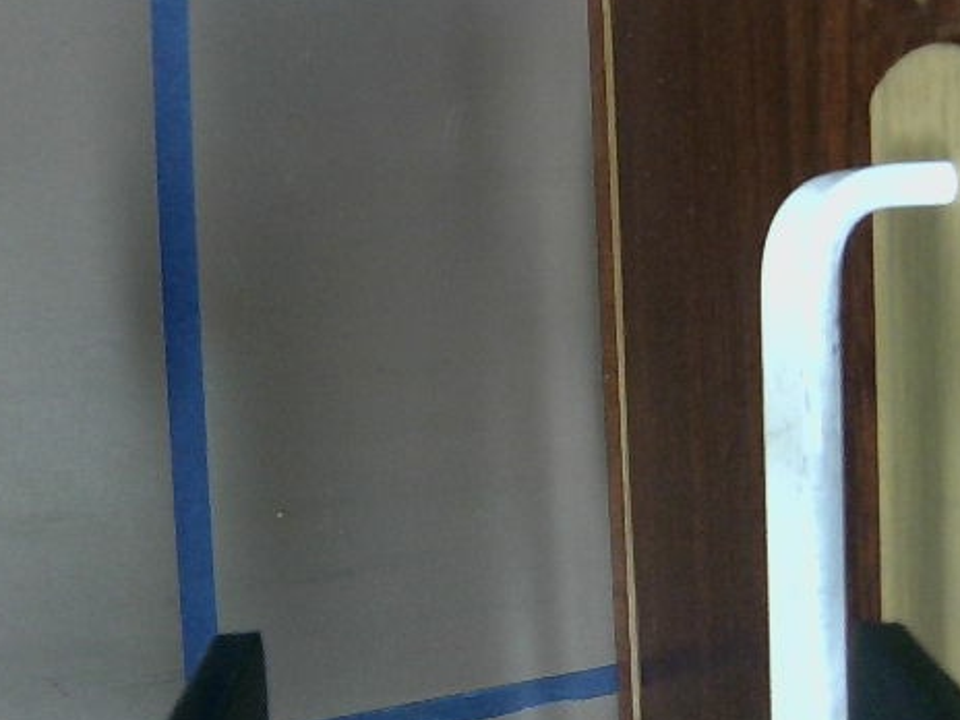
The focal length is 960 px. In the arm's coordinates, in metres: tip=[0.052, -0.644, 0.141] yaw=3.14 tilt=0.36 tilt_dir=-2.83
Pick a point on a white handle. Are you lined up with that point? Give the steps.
White handle: pixel (814, 220)
Spot straight below the gripper: (367, 492)
Offset right in the image ≈ 0.046 m
Offset up in the image ≈ 0.071 m
Image right, in the arm's axes = (cos(yaw), sin(yaw)) = (cos(3.14), sin(3.14)) = (-1.000, 0.002)
Image up, in the arm's axes = (-sin(yaw), cos(yaw)) = (-0.002, -1.000)
Move = offset right × image right + offset up × image up = 0.046 × (-1.000, 0.002) + 0.071 × (-0.002, -1.000) = (-0.046, -0.071) m
Target = tip + move = (0.052, -0.644) + (-0.046, -0.071) = (0.006, -0.715) m
Distance to move = √((-0.046)² + (-0.071)²) = 0.085 m
Lined up (within 0.02 m)? 0.085 ≥ 0.02, so no
